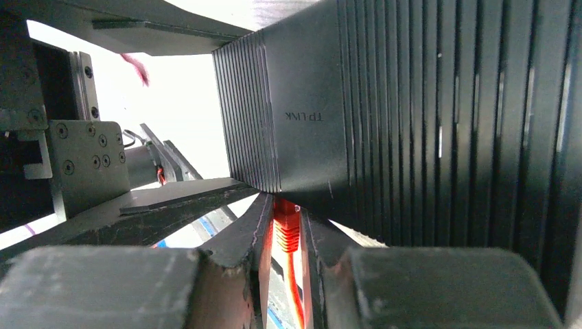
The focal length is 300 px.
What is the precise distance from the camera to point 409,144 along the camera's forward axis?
0.228 feet

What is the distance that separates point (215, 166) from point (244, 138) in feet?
0.50

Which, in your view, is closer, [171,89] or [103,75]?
[171,89]

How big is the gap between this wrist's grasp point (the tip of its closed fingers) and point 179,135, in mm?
249

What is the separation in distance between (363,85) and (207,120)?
0.672 ft

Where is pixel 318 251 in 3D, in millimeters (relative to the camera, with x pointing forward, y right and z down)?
(76, 7, 22)

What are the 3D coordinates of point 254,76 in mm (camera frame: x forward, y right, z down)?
(116, -15, -35)

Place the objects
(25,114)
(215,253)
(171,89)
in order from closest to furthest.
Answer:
(215,253)
(25,114)
(171,89)

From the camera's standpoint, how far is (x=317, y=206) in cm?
10.6

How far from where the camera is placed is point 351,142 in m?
0.09

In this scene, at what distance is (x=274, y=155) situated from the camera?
0.394 feet

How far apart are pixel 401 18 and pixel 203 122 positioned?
0.23m

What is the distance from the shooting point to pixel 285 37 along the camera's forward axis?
9.6 centimetres

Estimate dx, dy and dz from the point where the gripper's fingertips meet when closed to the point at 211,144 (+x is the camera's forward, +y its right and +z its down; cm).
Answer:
(11.7, -7.0, -3.6)

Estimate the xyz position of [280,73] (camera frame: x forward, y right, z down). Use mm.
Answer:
(103, -4, -32)

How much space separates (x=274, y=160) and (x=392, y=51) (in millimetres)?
66

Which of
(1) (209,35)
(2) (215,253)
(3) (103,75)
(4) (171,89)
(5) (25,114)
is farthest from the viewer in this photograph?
(3) (103,75)

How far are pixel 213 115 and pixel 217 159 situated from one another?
4.2cm

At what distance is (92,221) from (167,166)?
326 mm

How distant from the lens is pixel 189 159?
349 millimetres

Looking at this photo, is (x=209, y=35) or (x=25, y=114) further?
(x=209, y=35)

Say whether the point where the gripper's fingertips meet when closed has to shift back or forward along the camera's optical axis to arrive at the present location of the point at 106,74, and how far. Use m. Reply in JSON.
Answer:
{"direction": "forward", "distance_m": 0.499}

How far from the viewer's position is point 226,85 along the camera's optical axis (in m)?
0.14

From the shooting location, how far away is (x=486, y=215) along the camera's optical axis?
2.41 inches

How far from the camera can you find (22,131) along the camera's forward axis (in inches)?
4.37

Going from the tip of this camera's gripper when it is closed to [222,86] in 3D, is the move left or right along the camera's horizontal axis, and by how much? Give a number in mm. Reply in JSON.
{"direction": "left", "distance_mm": 30}

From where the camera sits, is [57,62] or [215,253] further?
[57,62]
